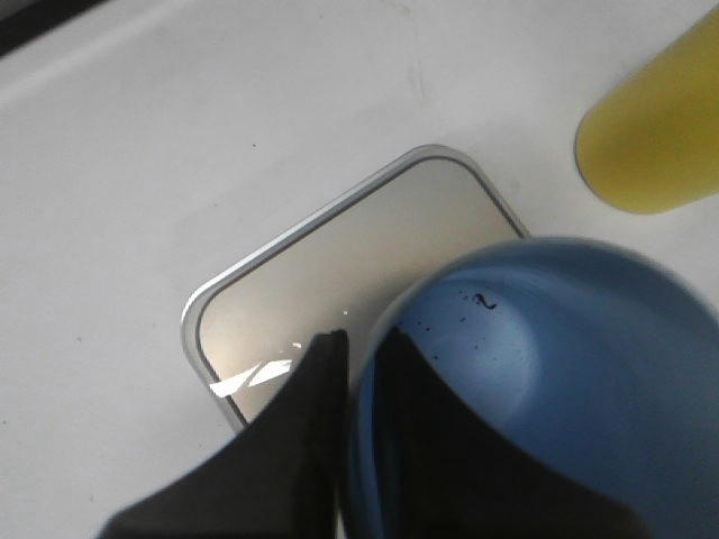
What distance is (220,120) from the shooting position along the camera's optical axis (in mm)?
267

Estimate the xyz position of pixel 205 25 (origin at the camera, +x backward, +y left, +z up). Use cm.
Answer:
(-27.6, 7.7, 10.9)

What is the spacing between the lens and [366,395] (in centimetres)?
13.0

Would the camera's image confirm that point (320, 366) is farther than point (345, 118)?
No

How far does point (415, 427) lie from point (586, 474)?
0.376ft

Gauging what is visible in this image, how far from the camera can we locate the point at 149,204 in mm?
257

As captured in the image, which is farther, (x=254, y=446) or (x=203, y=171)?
(x=203, y=171)

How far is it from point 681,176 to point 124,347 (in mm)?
244

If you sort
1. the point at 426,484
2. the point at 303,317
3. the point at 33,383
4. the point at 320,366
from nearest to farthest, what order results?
the point at 426,484 < the point at 320,366 < the point at 303,317 < the point at 33,383

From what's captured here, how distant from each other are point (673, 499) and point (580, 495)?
11.4cm

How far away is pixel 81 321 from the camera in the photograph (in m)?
0.247

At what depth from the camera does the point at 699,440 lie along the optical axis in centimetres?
15.0

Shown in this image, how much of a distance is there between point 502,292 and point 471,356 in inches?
0.95

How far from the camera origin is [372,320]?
21.7 centimetres

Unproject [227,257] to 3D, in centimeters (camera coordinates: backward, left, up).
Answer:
(-25.4, 6.1, -0.6)

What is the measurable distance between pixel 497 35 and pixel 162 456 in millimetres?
256

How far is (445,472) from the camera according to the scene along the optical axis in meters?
0.066

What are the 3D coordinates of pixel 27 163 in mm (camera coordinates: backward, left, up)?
(-258, 154, 38)

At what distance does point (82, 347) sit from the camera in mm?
245

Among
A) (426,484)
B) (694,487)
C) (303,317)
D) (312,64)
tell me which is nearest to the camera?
(426,484)

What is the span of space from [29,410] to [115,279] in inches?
2.56

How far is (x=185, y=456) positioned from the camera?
0.787 feet

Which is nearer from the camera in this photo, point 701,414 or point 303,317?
point 701,414
